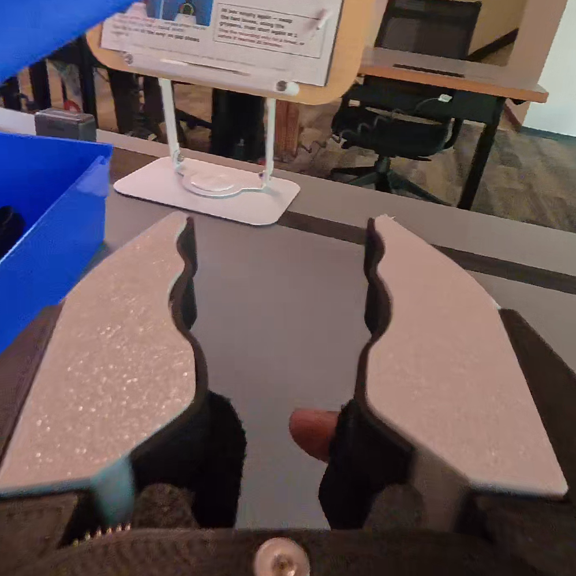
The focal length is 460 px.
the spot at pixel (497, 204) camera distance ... 268.7 cm
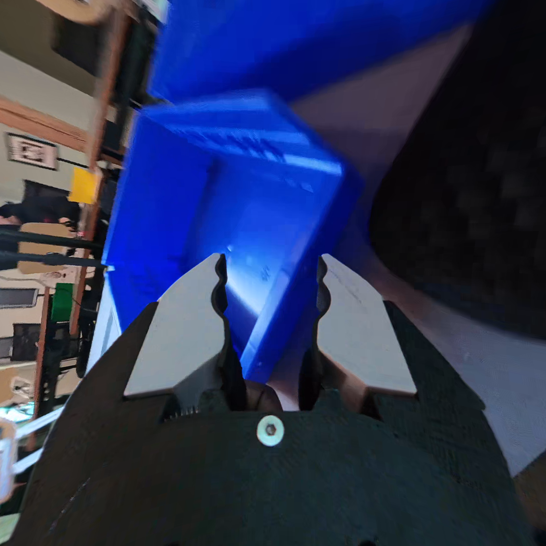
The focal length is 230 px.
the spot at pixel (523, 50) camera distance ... 10.4 cm
